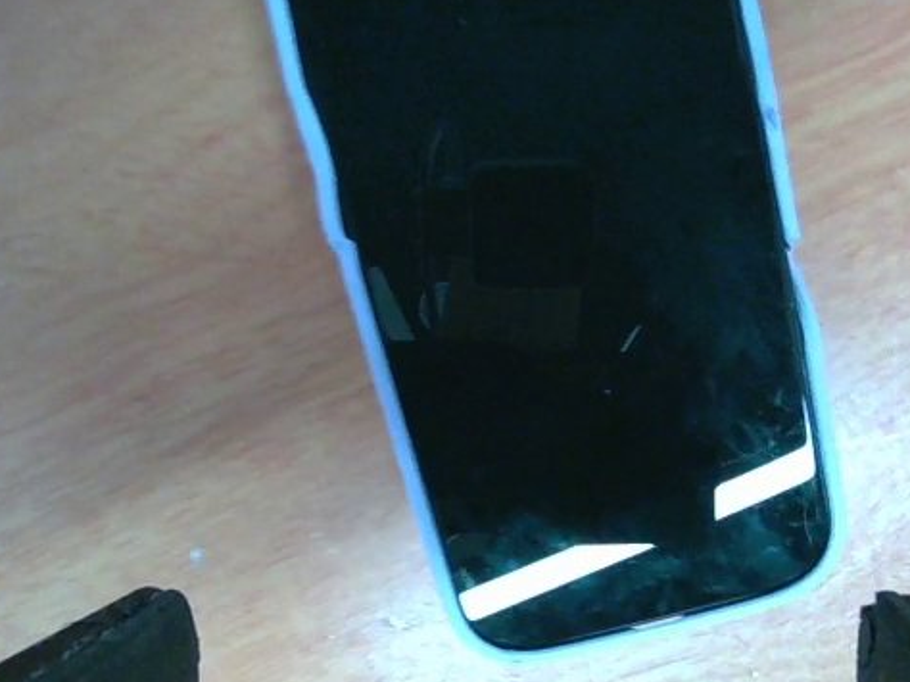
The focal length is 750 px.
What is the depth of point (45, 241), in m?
0.133
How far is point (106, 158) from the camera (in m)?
0.131
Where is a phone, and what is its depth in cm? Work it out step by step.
Position in the image: (534, 97)
Edges: (350, 293), (790, 194)
Span in the image = sqrt((790 - 350)**2 + (293 - 194)**2) = 451 px
Physical span ~ 7.8 cm
Depth = focal length * physical span / span in the image = 750 * 7.8 / 451 = 13.0 cm
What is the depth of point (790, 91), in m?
0.135
